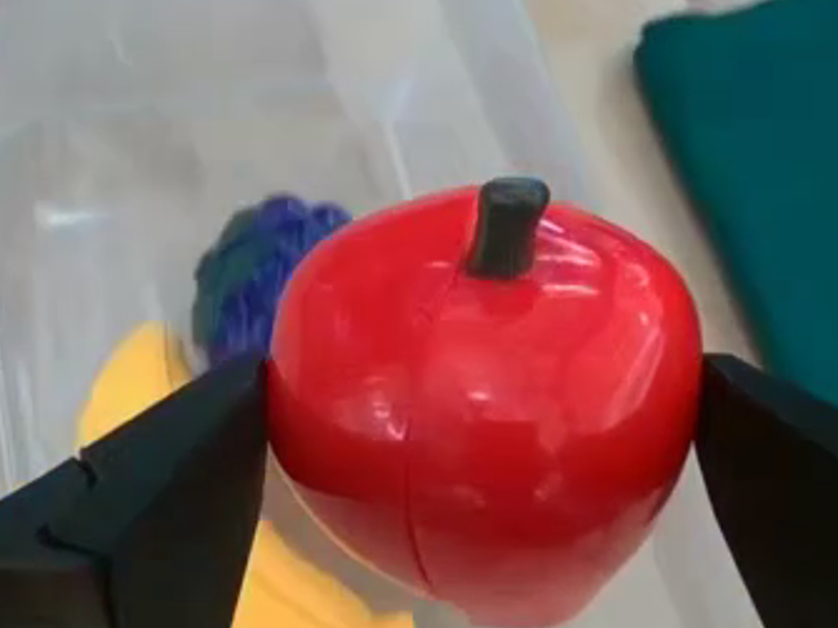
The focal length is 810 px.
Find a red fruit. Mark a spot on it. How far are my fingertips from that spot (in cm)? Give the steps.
Where the fingertips would meet: at (494, 399), depth ≈ 11.0 cm
Red fruit: at (489, 351), depth ≈ 9.0 cm
Forward = object depth - fingertip depth = 9.0 - 11.0 = -2.0 cm
Right of the fingertips ≈ -0.2 cm
Down from the fingertips ≈ -0.9 cm
Total distance = sqrt(forward^2 + right^2 + down^2) = sqrt((-2.0)^2 + (-0.2)^2 + (-0.9)^2) = 2.2 cm
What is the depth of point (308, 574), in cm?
17.3
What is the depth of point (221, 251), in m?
0.185
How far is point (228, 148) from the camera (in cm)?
23.4
